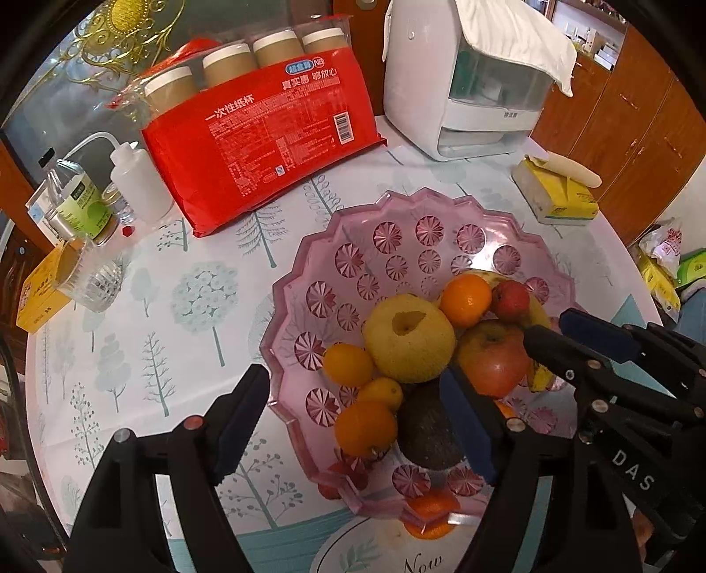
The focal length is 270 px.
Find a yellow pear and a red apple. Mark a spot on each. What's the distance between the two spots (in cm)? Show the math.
Yellow pear: at (408, 337), depth ≈ 18.3 cm
Red apple: at (494, 359), depth ≈ 18.0 cm
Gap across the image ≈ 7.1 cm
Depth gap = 18.3 - 18.0 = 0.3 cm
Straight-line distance = √(gap across the image² + depth gap²) = √(7.1² + 0.3²) = 7.1 cm
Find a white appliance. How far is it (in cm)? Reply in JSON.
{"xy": [463, 84], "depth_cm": 23.2}
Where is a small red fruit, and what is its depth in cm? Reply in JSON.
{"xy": [509, 300], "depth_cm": 18.5}
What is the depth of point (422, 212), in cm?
24.2
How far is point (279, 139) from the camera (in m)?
0.258
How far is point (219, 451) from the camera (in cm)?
6.6
